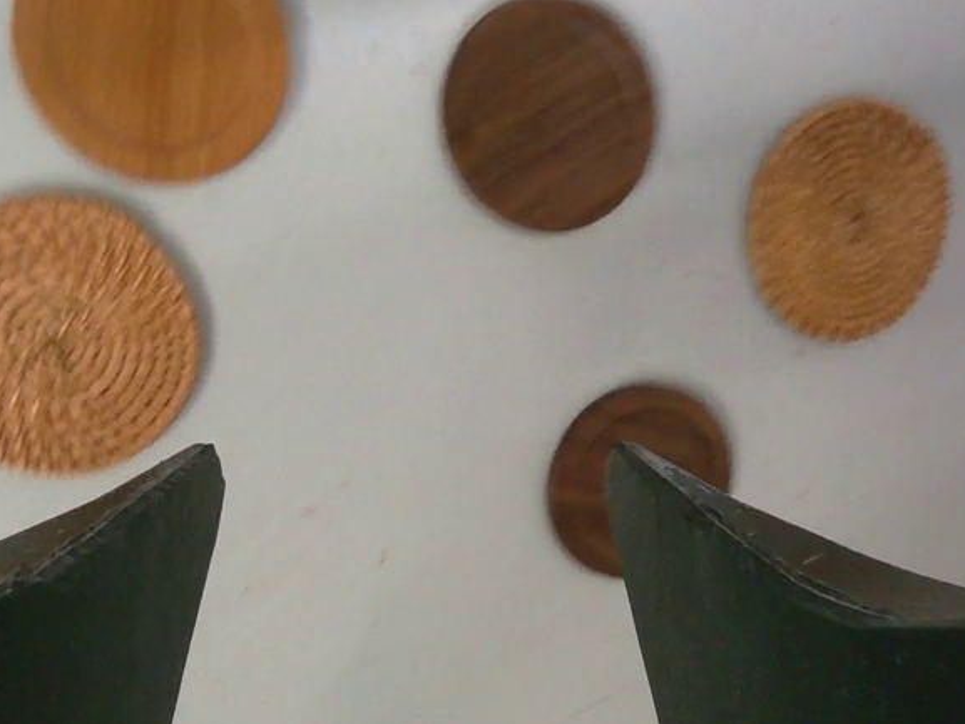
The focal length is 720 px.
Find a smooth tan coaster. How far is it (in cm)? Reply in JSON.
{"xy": [149, 64], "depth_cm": 24.4}
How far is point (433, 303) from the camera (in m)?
0.286
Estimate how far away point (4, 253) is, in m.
0.245
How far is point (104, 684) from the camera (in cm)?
9.3
